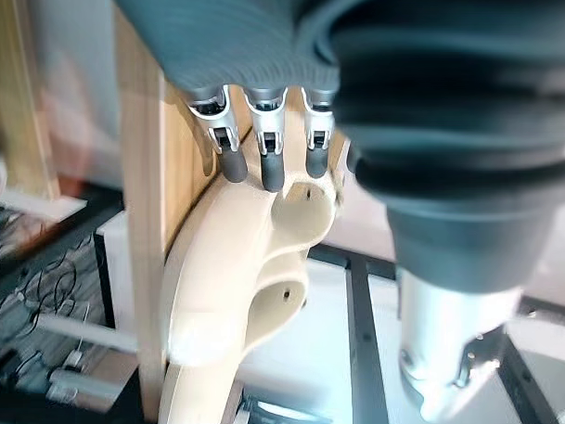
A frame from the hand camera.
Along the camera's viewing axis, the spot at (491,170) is 41 millimetres out.
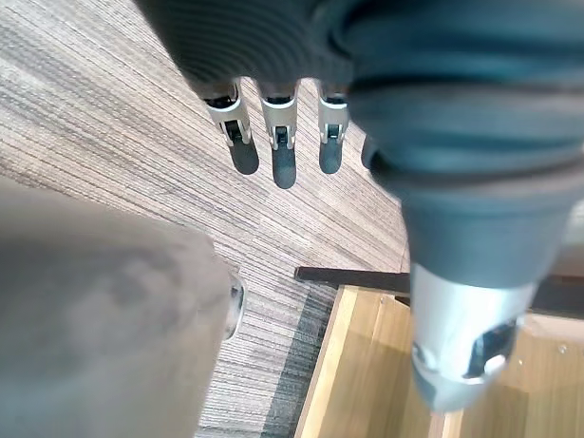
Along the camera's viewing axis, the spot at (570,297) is 201 millimetres out.
